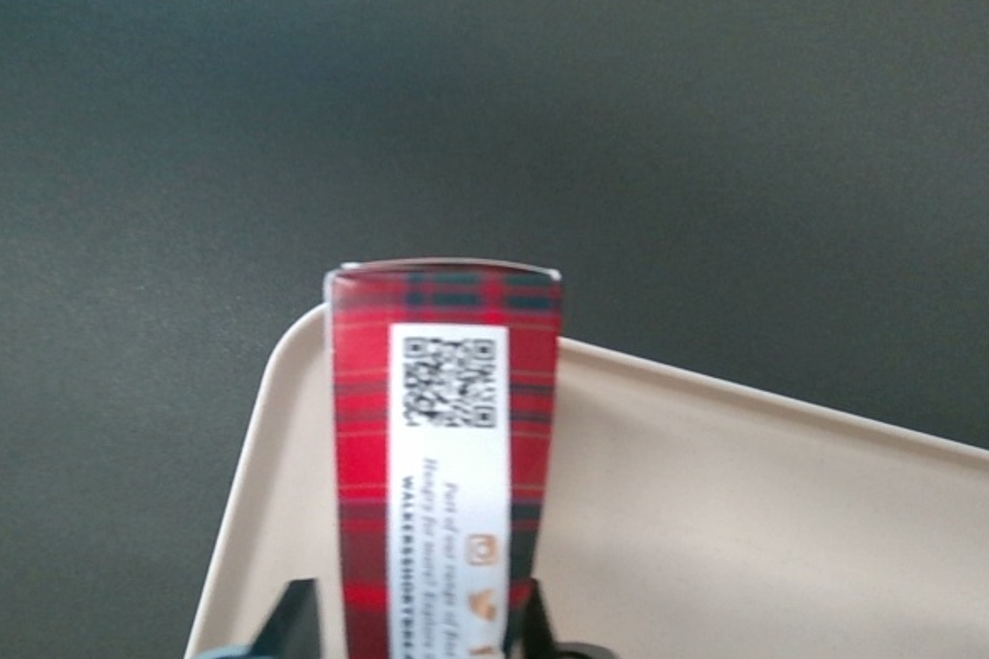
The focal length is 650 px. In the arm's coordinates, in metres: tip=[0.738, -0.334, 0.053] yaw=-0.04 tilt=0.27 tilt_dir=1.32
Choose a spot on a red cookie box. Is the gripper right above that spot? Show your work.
Red cookie box: at (446, 520)
Going straight down, the gripper lands at: (407, 602)
Error right in the picture ≈ 0.008 m
Error up in the picture ≈ 0.025 m
Picture right, in the arm's axes = (cos(yaw), sin(yaw)) = (cos(-0.04), sin(-0.04)) = (0.999, -0.040)
Picture up, in the arm's axes = (-sin(yaw), cos(yaw)) = (0.040, 0.999)
Move = error right × picture right + error up × picture up = 0.008 × (0.999, -0.040) + 0.025 × (0.040, 0.999) = (0.009, 0.025) m
New position = tip + move = (0.738, -0.334) + (0.009, 0.025) = (0.747, -0.309) m
Distance to move = √(0.009² + 0.025²) = 0.027 m
Lined up (within 0.02 m)? 0.027 ≥ 0.02, so no
